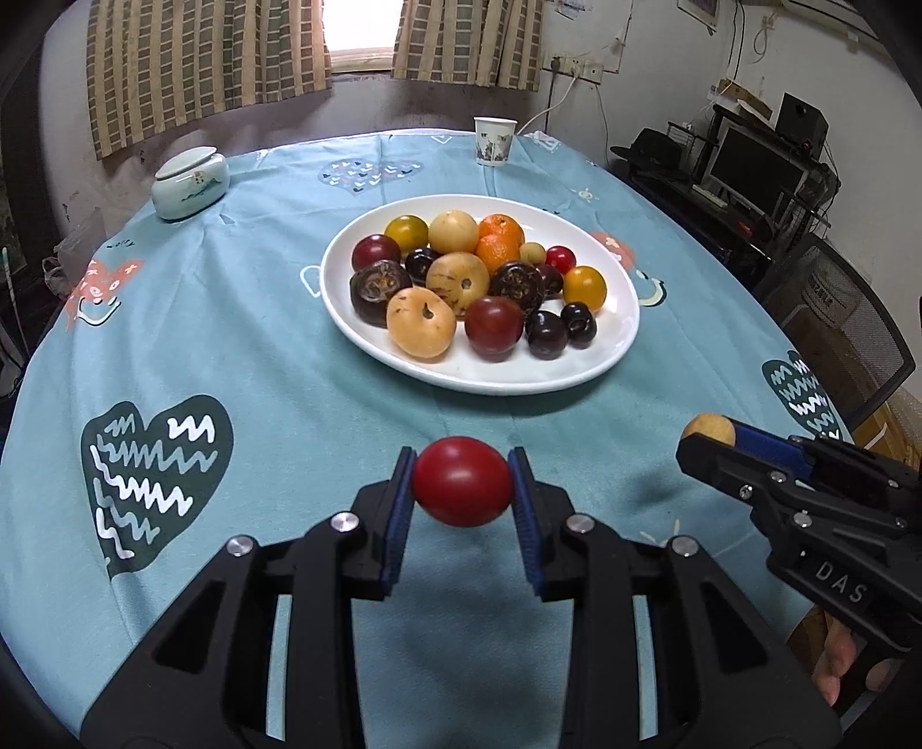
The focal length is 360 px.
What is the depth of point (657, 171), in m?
0.952
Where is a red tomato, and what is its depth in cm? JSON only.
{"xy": [463, 481], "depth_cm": 9.9}
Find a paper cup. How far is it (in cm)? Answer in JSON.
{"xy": [493, 142], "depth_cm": 49.6}
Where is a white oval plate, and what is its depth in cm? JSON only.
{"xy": [620, 323], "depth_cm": 25.6}
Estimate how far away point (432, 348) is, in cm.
21.8
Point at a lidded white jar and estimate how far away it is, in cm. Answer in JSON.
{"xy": [191, 183], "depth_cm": 34.3}
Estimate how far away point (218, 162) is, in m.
0.376
